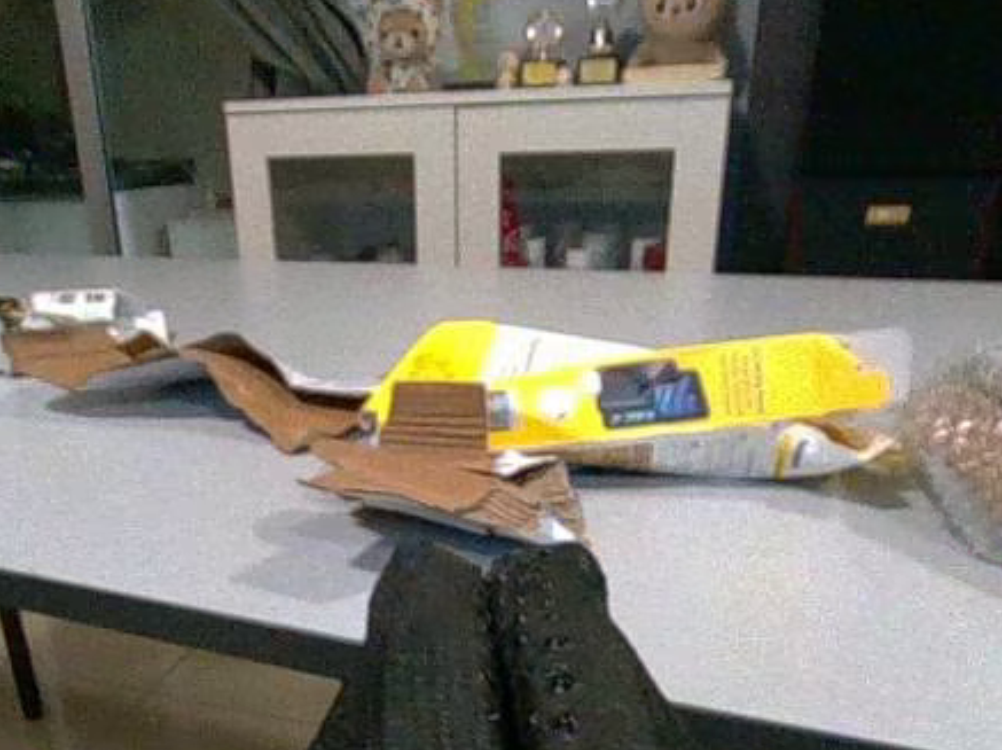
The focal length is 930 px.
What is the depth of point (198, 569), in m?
0.334
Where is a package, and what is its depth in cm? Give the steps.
Location: (746, 404)
Edge pixels: (635, 468), (638, 349)
Size in the image = √((638 - 635)² + (468 - 349)²) = 119 px
True size ≈ 4.9 cm
Depth = focal length · true size / size in the image = 930 · 4.9 / 119 = 38.3 cm
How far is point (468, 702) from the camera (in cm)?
7.0
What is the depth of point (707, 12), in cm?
138.2
